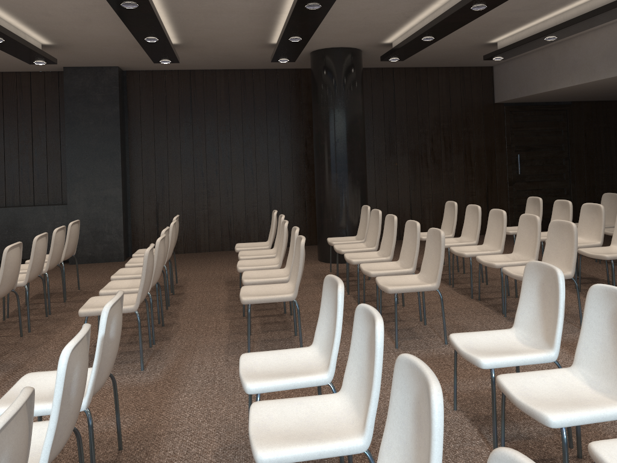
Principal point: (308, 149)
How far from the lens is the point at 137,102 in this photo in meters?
8.97

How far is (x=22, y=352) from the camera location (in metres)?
4.46

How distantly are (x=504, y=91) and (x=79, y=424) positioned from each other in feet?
28.0

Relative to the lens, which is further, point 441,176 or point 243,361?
point 441,176

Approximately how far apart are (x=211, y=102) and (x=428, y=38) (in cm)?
428

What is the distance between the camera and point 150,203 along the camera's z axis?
29.4 ft

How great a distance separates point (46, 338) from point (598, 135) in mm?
9890

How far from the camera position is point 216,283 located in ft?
22.0

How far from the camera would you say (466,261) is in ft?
24.5

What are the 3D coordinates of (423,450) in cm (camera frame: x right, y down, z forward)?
(34, 90, 157)

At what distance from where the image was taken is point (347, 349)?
423cm

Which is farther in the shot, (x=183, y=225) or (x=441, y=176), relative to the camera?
(x=441, y=176)

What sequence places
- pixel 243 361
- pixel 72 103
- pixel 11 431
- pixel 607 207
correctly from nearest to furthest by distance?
pixel 11 431 → pixel 243 361 → pixel 607 207 → pixel 72 103

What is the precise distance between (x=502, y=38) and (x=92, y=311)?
6349mm

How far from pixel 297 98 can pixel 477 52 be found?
3.11 metres

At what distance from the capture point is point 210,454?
110 inches

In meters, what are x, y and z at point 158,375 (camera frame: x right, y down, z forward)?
(-1.10, 1.65, 3.86)

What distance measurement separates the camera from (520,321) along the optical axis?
3143 mm

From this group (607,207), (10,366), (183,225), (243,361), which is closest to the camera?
(243,361)

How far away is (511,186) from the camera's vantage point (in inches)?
392

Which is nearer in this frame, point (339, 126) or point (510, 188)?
point (339, 126)

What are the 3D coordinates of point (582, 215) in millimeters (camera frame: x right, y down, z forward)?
(3278, 783, 6308)

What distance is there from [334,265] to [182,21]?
3.92 metres
